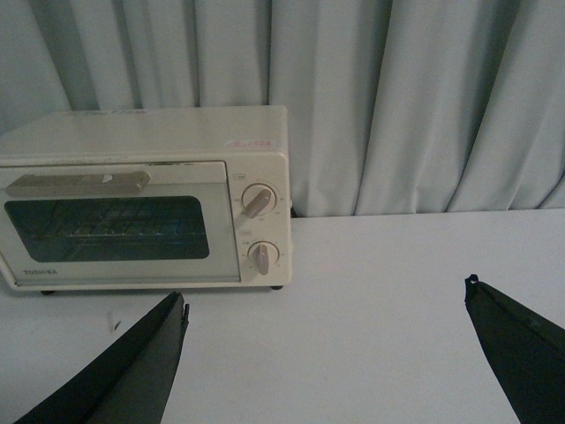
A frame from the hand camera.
depth at the pink label ... 15 inches
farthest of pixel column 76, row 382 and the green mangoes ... No green mangoes in this image
